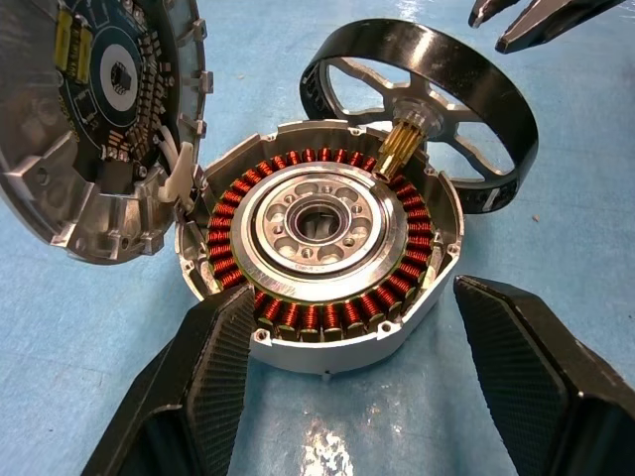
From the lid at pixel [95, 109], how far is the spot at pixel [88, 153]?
10 millimetres

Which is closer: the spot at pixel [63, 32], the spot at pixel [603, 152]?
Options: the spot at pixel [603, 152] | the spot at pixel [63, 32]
the spot at pixel [63, 32]

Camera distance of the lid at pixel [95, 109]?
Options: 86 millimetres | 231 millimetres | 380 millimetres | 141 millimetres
86 millimetres

